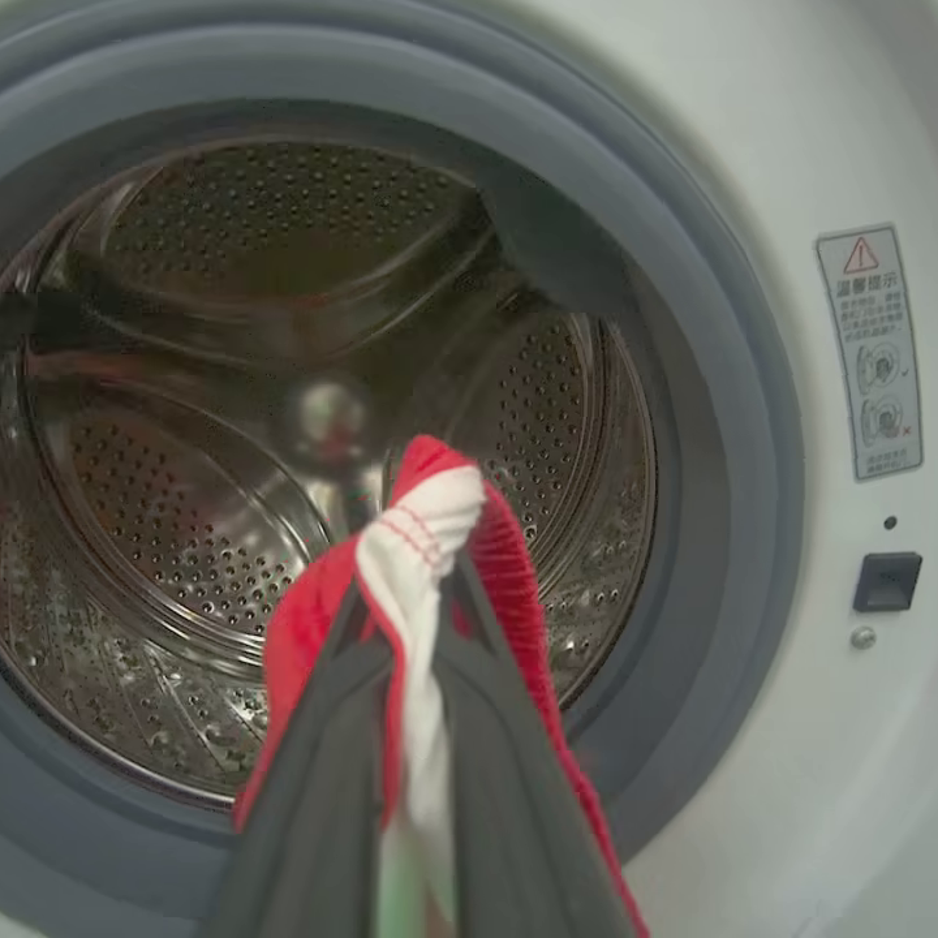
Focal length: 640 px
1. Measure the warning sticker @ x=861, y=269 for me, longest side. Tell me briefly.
It's about 78 mm long.
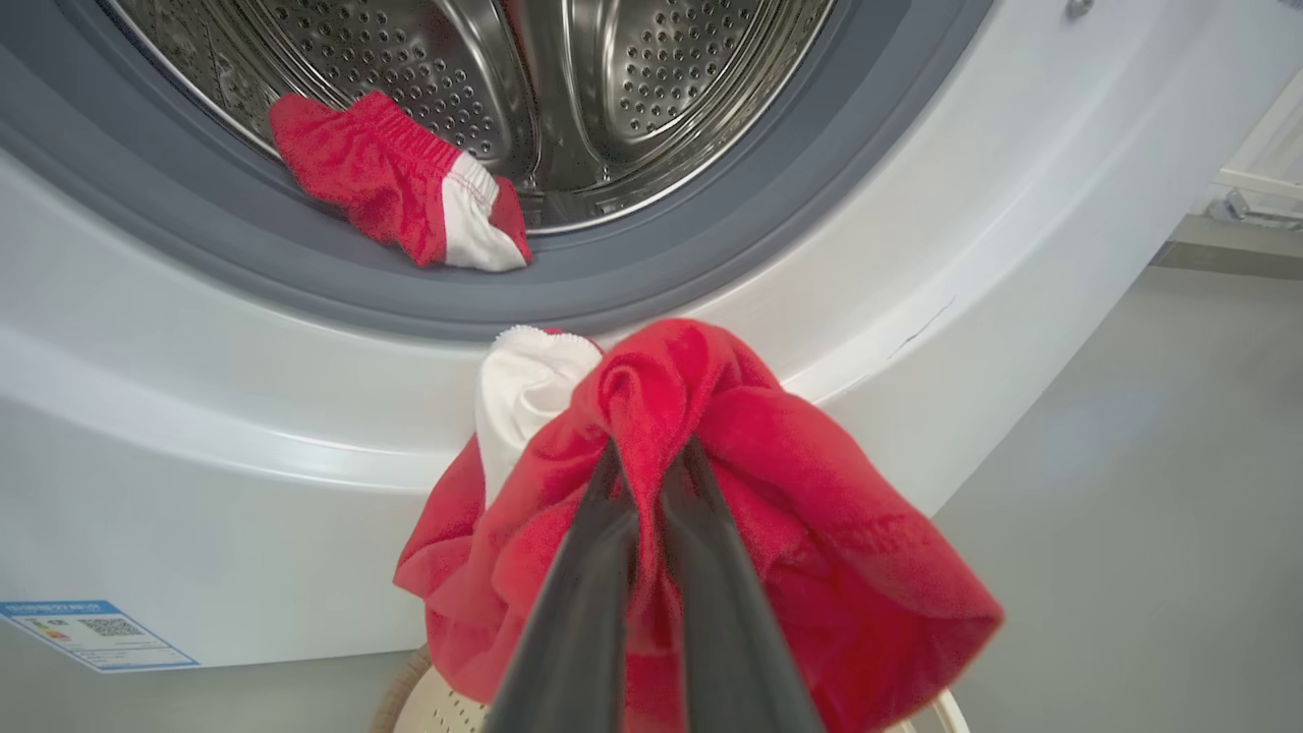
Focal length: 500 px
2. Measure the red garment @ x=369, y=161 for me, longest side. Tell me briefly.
It's about 127 mm long.
